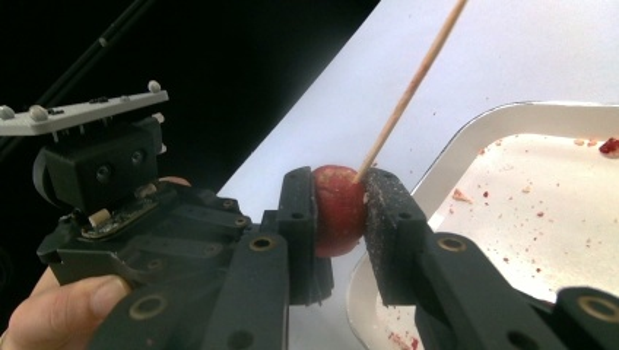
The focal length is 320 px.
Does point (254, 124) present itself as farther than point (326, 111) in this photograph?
Yes

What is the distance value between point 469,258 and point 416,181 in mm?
153

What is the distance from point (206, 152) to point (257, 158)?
644 millimetres

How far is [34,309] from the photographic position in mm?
134

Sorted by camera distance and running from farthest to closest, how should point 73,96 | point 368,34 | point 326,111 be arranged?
1. point 73,96
2. point 368,34
3. point 326,111

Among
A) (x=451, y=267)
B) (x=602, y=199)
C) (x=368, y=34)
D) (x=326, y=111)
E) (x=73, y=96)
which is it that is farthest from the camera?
(x=73, y=96)

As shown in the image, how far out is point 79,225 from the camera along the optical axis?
149 mm

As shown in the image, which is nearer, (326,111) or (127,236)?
(127,236)

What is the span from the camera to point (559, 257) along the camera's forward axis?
127mm

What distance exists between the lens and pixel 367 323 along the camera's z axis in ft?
0.530

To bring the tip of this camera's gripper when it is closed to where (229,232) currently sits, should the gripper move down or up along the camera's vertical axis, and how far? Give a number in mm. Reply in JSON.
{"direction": "down", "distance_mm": 19}

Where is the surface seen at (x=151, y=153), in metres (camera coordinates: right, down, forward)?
(-0.080, -0.010, 0.160)

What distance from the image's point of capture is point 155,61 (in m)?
0.949

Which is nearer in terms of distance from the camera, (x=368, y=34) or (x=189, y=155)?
(x=368, y=34)

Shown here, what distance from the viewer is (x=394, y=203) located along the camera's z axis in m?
0.081

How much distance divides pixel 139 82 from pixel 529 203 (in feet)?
3.431

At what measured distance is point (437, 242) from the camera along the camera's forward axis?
7.2cm

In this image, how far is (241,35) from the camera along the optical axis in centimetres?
98.9

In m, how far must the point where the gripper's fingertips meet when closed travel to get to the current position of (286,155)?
0.282

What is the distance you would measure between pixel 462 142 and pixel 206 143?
3.129 feet

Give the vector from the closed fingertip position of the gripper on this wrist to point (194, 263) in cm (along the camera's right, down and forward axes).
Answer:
(-5.5, 2.9, 1.5)

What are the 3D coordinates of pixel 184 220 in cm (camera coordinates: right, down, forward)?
(-6.1, 2.3, 15.4)

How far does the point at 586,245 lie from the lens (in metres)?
0.124

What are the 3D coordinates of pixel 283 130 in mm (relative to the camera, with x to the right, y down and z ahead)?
(-36, -62, 450)

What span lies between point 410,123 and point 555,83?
9.6 centimetres

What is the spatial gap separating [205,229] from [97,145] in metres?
0.059

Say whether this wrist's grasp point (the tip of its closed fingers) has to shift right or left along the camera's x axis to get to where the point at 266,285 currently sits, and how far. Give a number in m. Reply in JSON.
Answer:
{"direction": "left", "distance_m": 0.017}
